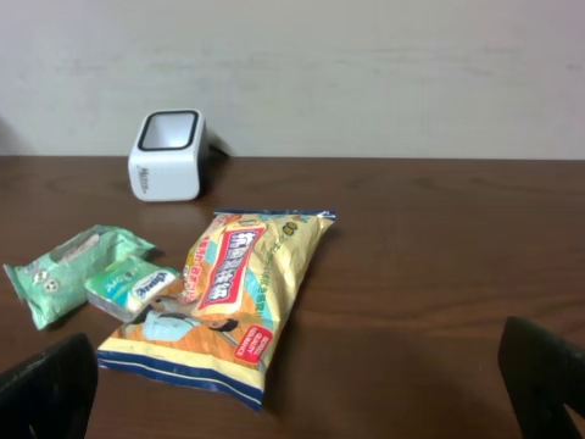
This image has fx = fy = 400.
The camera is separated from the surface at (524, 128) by 537 millimetres.
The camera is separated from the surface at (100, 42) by 544 millimetres.
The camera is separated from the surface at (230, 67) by 541 millimetres.
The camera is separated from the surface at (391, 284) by 352 millimetres.
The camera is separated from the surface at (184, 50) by 536 millimetres.
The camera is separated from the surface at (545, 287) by 339 millimetres.
